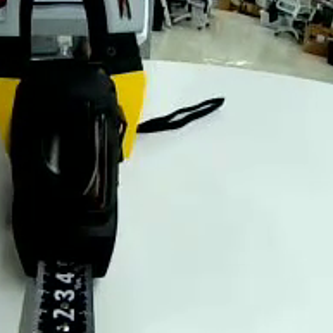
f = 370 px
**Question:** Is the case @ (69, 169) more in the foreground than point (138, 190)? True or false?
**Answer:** True

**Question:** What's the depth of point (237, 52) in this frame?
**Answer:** 140.7 inches.

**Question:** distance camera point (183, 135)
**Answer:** About 11.7 inches from the camera.

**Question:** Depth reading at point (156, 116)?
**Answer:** 12.6 inches or so.

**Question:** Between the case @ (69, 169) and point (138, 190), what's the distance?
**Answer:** Estimated: 3.8 inches.

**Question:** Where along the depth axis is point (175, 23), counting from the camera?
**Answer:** Close to 160.2 inches.

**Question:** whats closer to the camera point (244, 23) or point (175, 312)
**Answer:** It looks like point (175, 312) is nearer.

